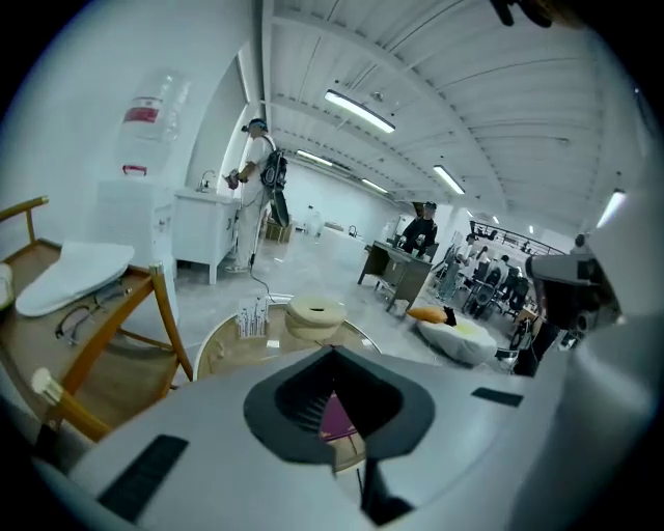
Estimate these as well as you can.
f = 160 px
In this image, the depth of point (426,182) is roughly 3767 millimeters.
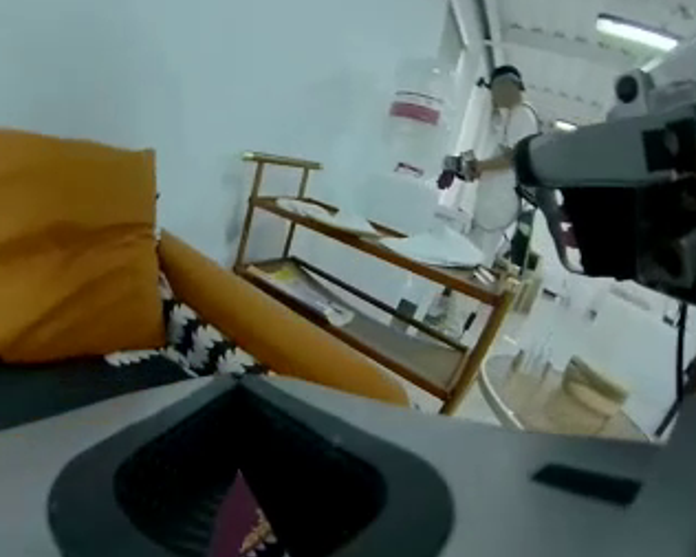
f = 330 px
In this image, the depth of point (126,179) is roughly 469 millimeters.
